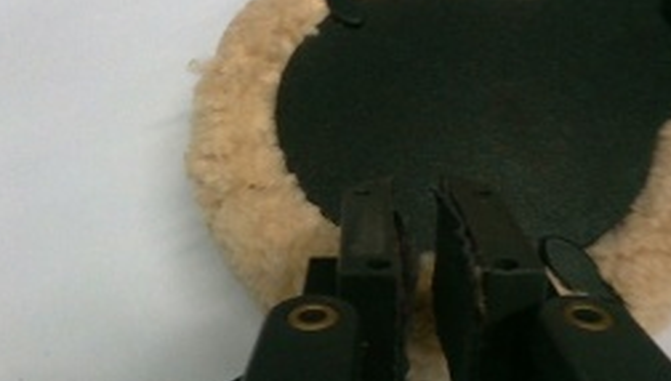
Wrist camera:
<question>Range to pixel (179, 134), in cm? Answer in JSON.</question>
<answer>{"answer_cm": 17}</answer>
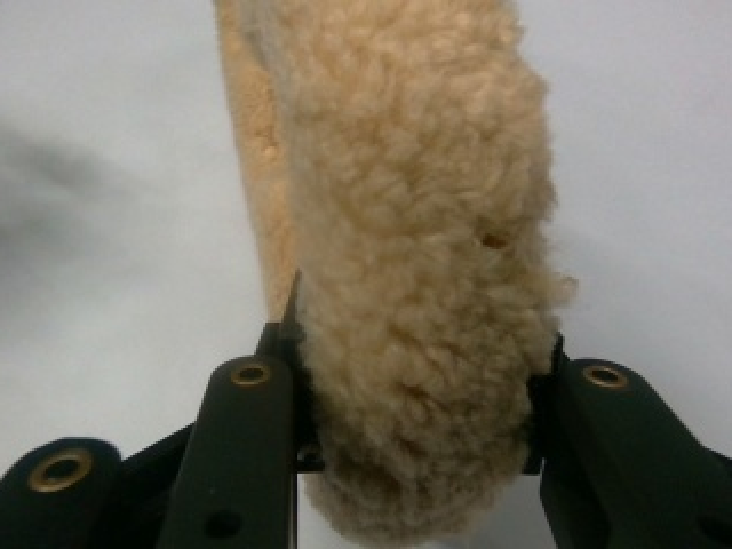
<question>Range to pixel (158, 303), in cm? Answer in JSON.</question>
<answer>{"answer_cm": 20}</answer>
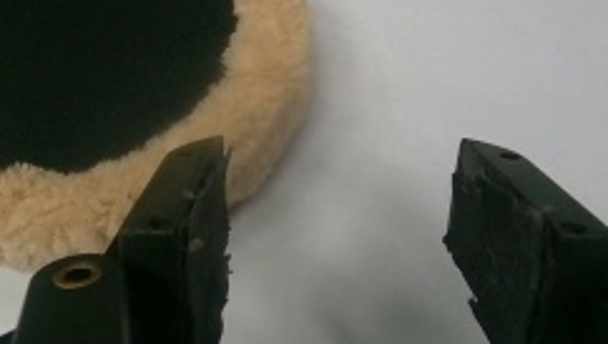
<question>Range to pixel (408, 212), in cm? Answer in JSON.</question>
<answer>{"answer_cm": 15}</answer>
